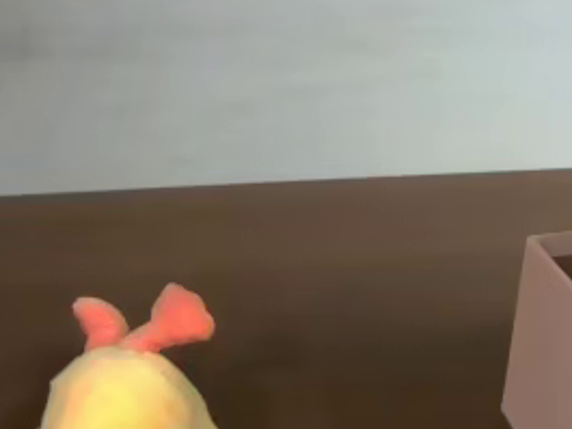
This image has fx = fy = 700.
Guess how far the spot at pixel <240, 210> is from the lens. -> It's about 58.6cm away.
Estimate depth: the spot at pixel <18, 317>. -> Around 45.7cm.
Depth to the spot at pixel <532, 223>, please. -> That's 54.3cm.
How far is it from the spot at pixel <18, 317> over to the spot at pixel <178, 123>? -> It's about 22.5cm.
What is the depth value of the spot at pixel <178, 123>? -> 61.4cm from the camera.
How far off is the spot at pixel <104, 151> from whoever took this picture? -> I'd estimate 62.1cm.
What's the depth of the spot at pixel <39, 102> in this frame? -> The depth is 60.2cm.
